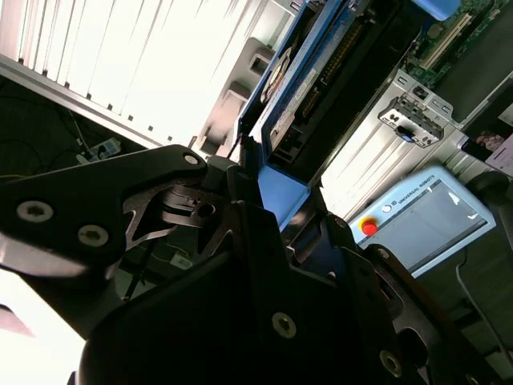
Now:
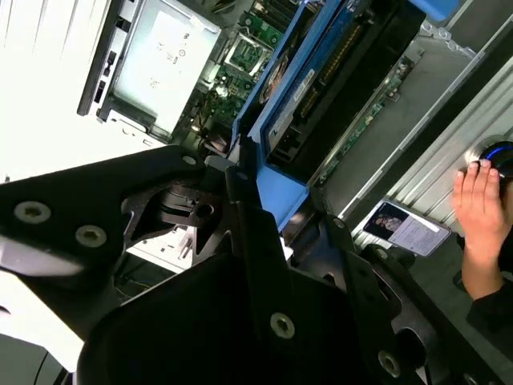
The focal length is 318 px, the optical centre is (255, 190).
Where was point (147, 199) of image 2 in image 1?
on the gripper
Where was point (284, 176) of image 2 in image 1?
moved
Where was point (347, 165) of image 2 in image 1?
[468, 64]
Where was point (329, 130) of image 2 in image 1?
moved
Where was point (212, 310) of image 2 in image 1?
on the gripper
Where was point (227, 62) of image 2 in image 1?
out of view
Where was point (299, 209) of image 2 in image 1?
moved
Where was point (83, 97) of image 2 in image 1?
out of view
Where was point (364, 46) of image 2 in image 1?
moved
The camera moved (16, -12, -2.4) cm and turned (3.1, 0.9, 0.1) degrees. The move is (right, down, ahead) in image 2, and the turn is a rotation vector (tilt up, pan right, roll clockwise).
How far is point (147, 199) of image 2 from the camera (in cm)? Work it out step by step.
Match in image 1: it moves with the camera, so can't triangulate
Depth ≈ 9.1 cm
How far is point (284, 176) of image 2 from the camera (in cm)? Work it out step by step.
Match in image 1: it moved, so can't triangulate
Depth ≈ 13.5 cm
